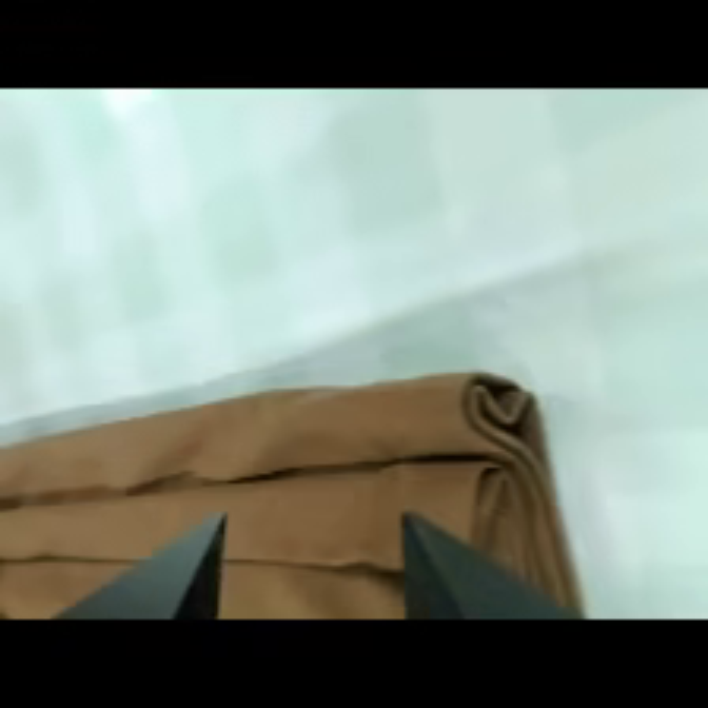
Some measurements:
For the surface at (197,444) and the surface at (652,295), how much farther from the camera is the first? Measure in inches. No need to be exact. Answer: 5 inches.
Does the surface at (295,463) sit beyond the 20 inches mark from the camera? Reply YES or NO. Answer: NO.
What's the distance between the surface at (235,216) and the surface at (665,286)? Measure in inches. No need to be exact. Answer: 7 inches.
